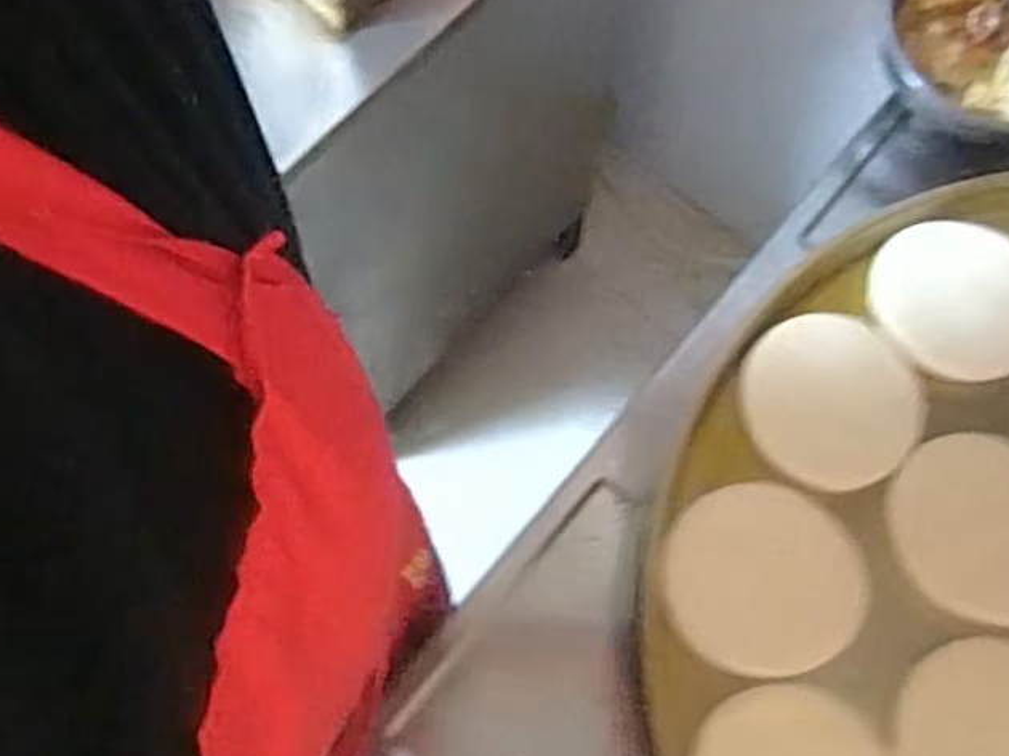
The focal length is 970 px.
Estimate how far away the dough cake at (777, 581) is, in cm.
62.6
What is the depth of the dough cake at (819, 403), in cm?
67.6
